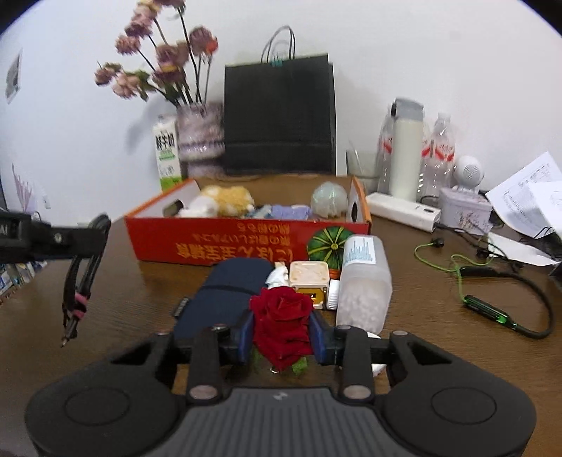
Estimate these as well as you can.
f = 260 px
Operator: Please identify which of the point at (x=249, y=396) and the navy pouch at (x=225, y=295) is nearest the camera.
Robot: point at (x=249, y=396)
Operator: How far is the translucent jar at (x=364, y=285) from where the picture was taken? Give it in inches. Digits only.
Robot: 7.9
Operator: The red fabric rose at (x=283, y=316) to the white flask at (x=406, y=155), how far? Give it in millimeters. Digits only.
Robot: 469
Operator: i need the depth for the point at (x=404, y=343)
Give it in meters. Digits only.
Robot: 0.080
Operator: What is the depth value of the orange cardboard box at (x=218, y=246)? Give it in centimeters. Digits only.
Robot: 31.5
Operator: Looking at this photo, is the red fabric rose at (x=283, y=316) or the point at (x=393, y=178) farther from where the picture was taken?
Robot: point at (x=393, y=178)
